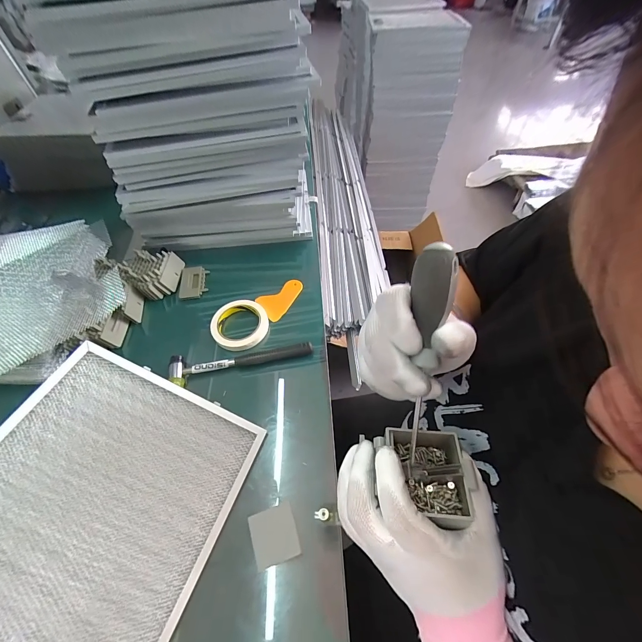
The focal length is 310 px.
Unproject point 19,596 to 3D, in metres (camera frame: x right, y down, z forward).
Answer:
(-0.298, 0.272, 0.304)

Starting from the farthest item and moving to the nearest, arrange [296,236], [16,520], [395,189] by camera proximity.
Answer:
1. [395,189]
2. [296,236]
3. [16,520]

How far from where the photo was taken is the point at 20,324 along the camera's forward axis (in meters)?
0.49

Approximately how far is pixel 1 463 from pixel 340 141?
1375mm

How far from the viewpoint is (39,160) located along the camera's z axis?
31.34 inches

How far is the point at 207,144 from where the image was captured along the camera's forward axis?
0.52 m

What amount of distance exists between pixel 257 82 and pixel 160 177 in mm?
231

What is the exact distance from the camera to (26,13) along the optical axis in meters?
0.37

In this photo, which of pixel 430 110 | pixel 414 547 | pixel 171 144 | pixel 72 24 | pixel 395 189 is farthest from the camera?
pixel 395 189

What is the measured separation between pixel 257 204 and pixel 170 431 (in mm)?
430

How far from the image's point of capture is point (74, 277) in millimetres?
575

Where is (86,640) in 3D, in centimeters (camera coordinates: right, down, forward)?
(-23.8, 32.5, 31.3)

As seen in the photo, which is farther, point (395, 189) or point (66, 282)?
point (395, 189)

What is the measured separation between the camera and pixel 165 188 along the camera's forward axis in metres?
0.56

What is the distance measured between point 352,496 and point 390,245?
108.7 cm

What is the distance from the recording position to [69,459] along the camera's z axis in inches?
14.29

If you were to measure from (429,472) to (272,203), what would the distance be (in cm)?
53.9

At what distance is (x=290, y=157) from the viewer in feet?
1.85

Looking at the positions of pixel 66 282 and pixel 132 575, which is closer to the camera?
pixel 132 575

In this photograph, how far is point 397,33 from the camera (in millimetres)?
1092

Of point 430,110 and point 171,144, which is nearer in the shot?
point 171,144

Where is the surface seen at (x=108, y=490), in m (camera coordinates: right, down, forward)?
(-0.253, 0.202, 0.366)

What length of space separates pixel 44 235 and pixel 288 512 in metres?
0.70
